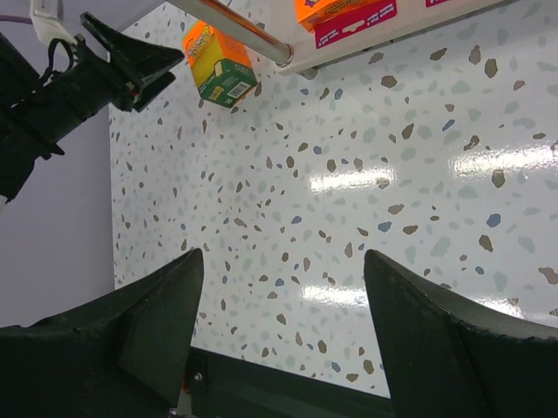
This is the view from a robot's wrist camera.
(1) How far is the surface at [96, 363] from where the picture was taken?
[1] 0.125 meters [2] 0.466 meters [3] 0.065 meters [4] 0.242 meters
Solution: 3
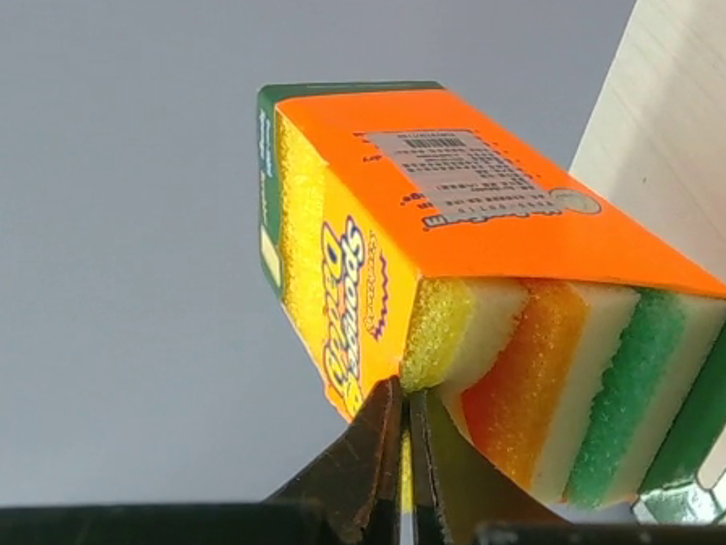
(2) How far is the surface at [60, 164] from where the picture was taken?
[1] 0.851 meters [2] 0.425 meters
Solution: 2
